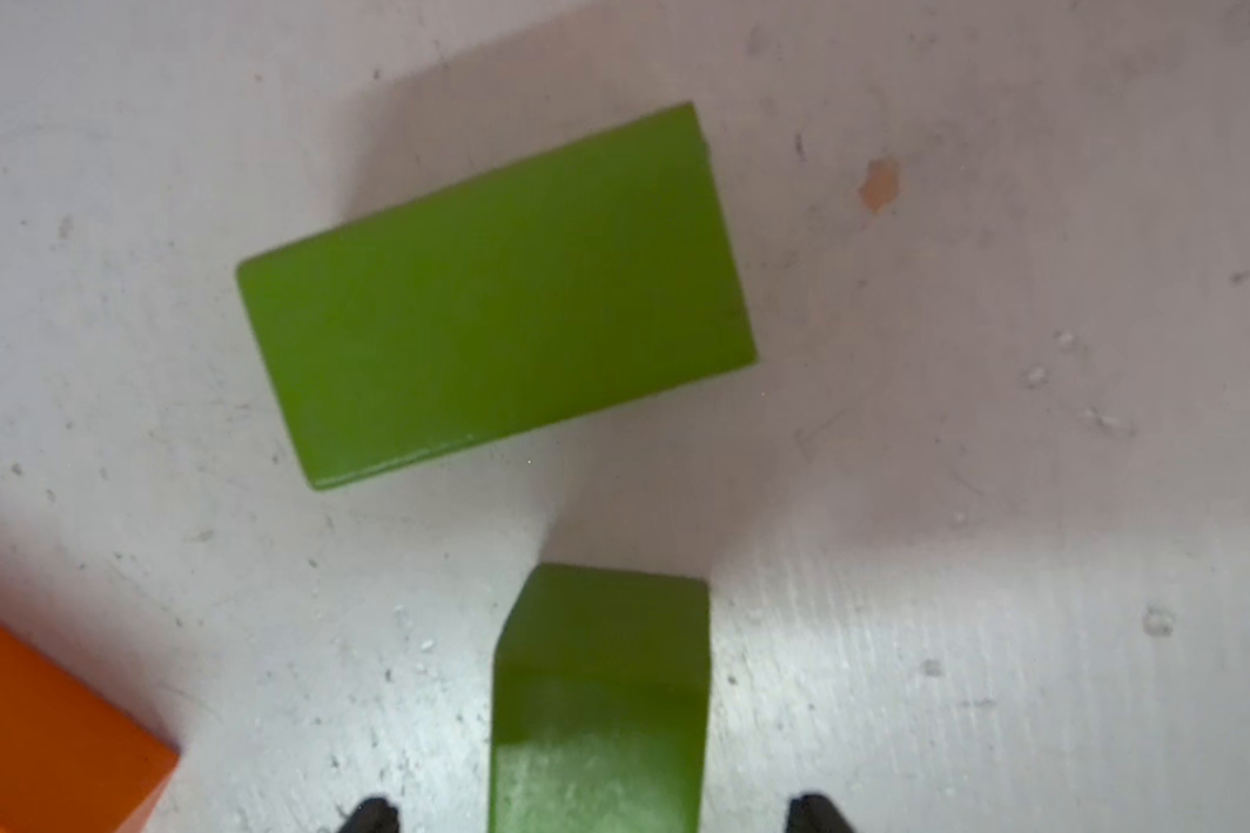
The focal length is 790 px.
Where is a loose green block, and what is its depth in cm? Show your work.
Pixel: (595, 823)
Opposite edges: (488, 811), (699, 827)
Span in the image = sqrt((699 - 488)**2 + (827 - 811)**2) = 212 px
Real span ~ 3.0 cm
Depth = focal length * real span / span in the image = 790 * 3.0 / 212 = 11.2 cm
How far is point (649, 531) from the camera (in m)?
0.131
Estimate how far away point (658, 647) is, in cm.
11.2
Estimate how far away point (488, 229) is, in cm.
9.5
